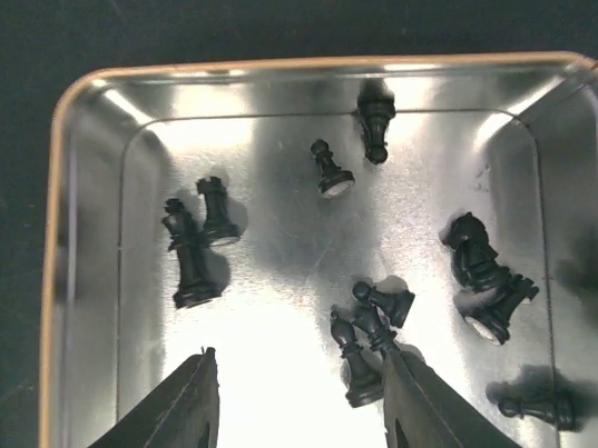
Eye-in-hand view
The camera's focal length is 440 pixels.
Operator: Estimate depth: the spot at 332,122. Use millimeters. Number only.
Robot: 192
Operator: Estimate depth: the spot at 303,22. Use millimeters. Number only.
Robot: 200
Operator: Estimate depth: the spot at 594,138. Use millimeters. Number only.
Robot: 153
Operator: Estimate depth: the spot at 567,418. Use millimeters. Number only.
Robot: 168
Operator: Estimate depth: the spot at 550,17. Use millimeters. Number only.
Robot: 197
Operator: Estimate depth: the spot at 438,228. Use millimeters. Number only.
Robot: 186
